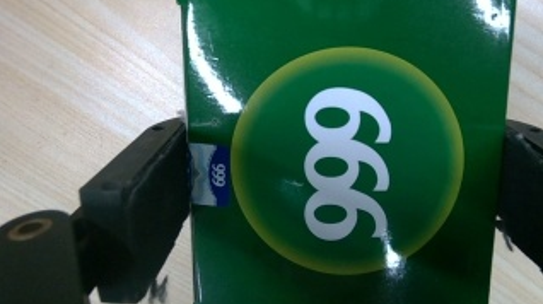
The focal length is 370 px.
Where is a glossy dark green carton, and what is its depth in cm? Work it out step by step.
Position in the image: (347, 69)
Edge pixels: (193, 146), (501, 146)
Apparent span = 501 - 193 = 308 px
Real span: about 6.4 cm
Depth = focal length * real span / apparent span = 370 * 6.4 / 308 = 7.7 cm
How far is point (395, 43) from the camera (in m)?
0.073
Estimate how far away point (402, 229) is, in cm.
8.1
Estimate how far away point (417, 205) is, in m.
0.080
